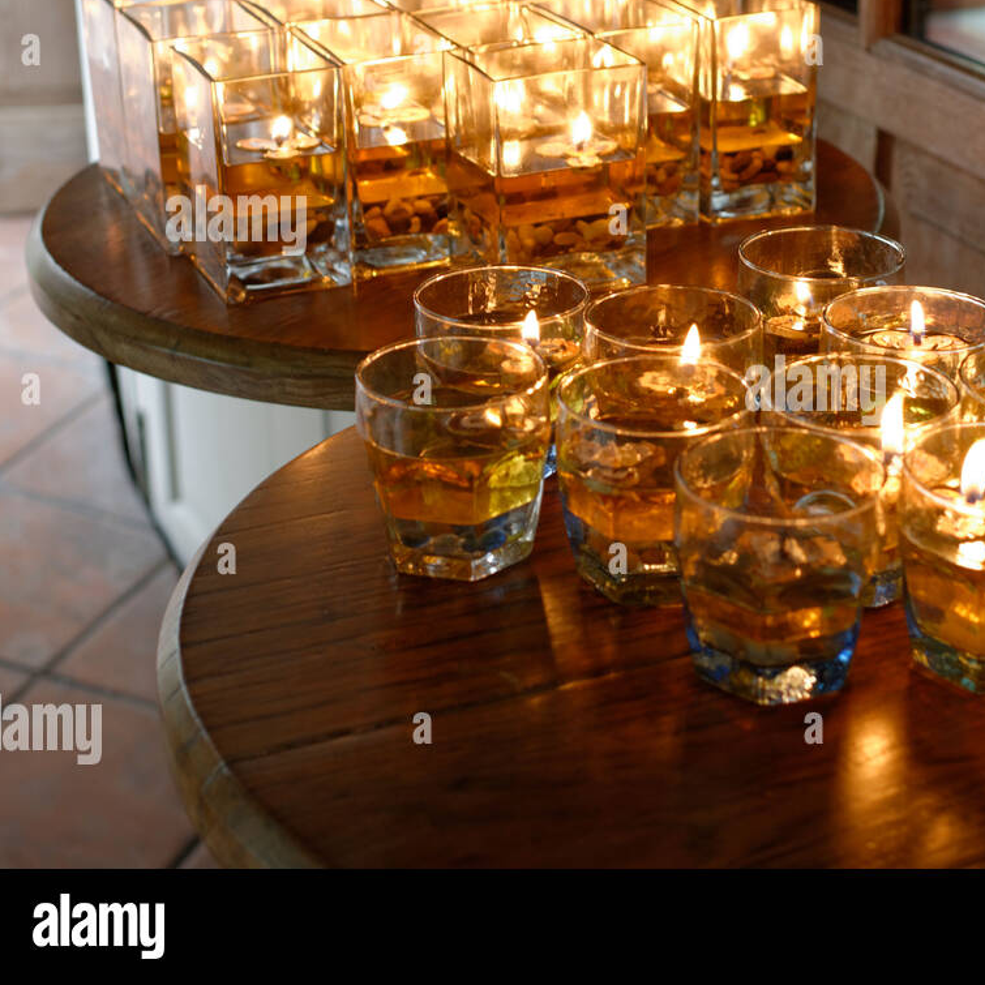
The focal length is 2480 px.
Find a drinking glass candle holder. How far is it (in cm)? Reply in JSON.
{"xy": [776, 556], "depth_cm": 91.9}
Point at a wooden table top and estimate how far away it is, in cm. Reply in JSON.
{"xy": [893, 749], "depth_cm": 92.1}
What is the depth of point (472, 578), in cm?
100.8
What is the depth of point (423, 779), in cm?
89.9
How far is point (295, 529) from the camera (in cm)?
104.3
